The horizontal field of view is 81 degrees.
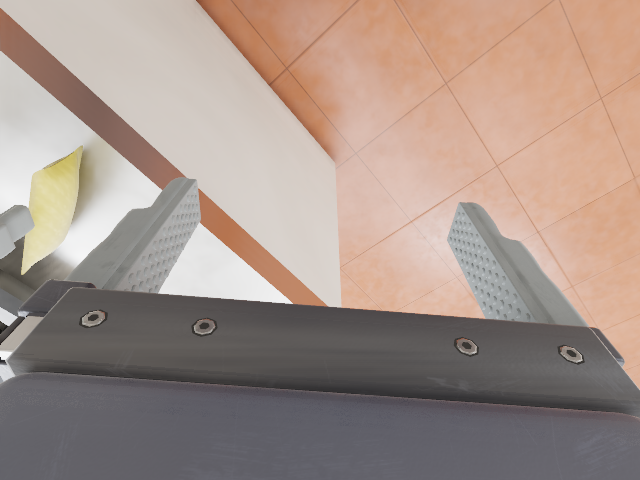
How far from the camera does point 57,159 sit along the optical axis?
0.35 m

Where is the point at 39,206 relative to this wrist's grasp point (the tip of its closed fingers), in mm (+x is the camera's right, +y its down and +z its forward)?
(-233, -14, 141)

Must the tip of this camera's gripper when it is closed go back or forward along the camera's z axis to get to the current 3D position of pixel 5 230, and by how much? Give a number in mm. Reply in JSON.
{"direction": "forward", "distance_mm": 104}

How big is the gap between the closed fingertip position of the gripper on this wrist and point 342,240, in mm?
1355

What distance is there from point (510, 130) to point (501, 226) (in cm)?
38.4

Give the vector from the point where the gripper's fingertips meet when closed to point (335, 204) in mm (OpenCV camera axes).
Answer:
(41, -88, 890)

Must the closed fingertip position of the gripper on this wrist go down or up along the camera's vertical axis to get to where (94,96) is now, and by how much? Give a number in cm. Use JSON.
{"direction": "up", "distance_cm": 12.5}

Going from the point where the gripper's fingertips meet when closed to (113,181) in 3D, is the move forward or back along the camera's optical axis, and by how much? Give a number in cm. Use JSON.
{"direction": "forward", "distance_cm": 19.3}

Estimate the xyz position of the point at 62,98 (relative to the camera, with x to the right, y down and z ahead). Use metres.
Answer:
(-0.223, -0.123, 0.323)

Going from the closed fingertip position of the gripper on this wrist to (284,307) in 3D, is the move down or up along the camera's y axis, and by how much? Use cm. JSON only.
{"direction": "down", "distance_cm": 2.7}

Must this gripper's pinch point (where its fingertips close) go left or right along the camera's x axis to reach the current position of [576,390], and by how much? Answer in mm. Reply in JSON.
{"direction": "right", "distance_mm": 42}

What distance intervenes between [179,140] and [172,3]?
1.806 ft

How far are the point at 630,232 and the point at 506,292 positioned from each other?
5.880ft

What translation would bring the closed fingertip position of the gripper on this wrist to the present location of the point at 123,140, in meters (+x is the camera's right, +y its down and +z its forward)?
(-0.191, -0.082, 0.193)

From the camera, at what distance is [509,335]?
0.08 meters

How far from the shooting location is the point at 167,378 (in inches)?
2.46

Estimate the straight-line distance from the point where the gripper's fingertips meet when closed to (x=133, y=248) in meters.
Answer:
0.08

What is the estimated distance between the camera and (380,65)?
116.3 centimetres

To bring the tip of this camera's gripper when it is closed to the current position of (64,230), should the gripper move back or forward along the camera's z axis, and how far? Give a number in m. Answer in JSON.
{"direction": "forward", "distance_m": 0.179}

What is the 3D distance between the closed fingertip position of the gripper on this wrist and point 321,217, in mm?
736
